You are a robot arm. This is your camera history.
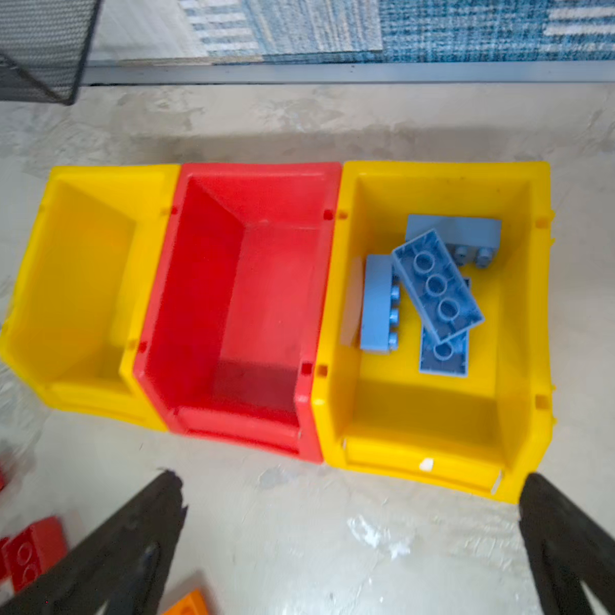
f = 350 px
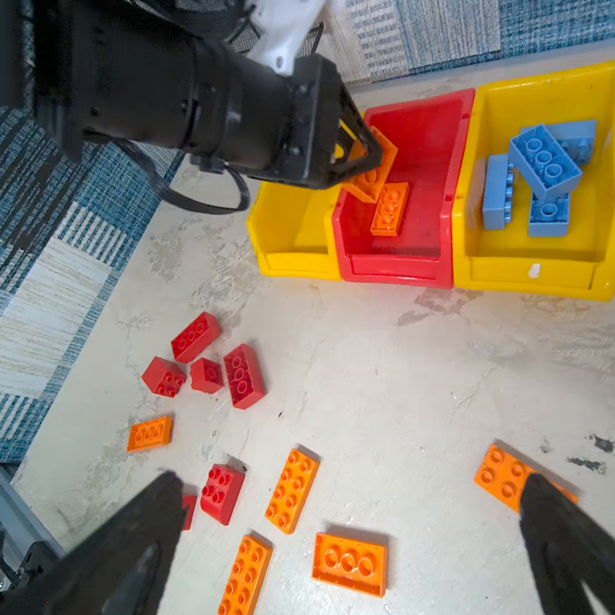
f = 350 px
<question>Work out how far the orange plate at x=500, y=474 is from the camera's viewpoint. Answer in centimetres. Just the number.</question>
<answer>26.7</answer>
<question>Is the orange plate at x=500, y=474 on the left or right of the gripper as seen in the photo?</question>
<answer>right</answer>
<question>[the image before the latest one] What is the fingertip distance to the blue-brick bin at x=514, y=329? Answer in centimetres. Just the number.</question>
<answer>15.1</answer>
